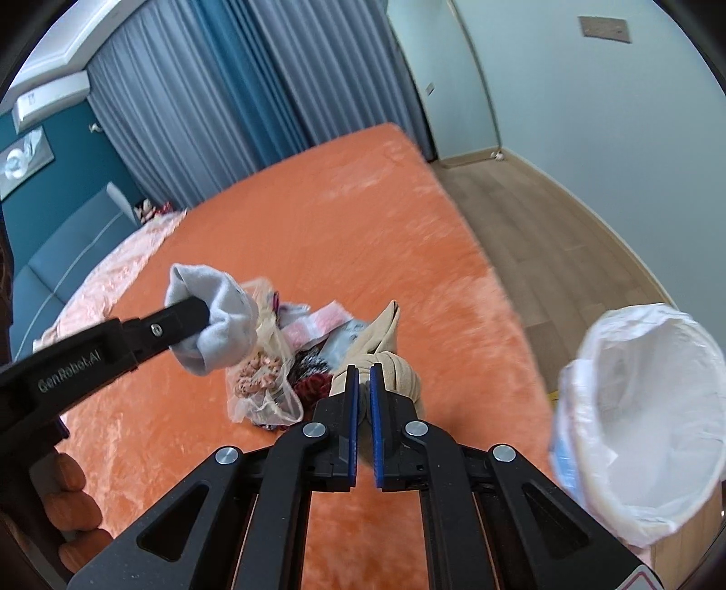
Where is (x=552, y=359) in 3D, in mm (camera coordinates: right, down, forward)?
(565, 162, 699)

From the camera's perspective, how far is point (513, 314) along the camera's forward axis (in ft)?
1.083

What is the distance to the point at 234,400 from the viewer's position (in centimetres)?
32.1

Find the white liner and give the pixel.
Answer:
(645, 422)

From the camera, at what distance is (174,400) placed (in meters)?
0.402

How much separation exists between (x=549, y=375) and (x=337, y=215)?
0.729 m

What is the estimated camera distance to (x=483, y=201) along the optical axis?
4.466 feet

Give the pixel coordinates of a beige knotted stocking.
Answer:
(399, 368)

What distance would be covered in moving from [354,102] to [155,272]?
1582 mm

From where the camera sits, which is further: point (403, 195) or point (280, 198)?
point (280, 198)

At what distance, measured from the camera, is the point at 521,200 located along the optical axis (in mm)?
1257

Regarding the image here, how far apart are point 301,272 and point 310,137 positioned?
1.644m

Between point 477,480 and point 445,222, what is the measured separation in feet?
1.581

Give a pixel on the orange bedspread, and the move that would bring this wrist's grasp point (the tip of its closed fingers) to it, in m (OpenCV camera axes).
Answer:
(345,218), offset (-0.044, -0.229, 0.479)

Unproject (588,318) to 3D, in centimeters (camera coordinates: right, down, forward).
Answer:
(75.3, 4.4, 72.7)

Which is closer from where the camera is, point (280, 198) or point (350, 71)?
point (280, 198)

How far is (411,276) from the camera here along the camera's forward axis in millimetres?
410

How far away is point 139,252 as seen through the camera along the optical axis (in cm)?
124.6

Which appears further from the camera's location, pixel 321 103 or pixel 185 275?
pixel 321 103

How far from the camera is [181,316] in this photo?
11.5cm
